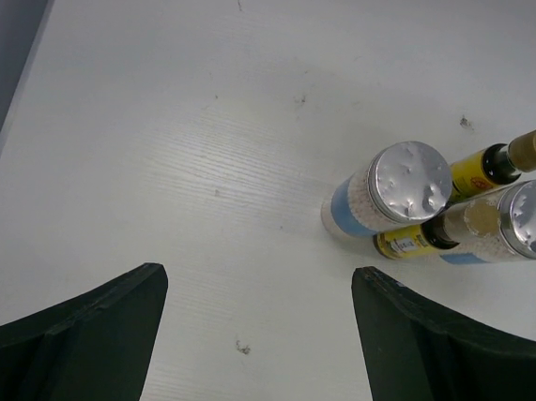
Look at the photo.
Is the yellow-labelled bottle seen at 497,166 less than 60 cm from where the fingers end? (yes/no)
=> yes
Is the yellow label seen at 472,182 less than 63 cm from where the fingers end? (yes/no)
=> yes
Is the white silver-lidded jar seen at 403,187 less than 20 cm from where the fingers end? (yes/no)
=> yes
